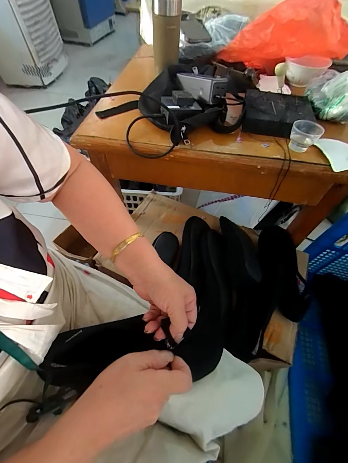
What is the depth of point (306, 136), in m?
0.414
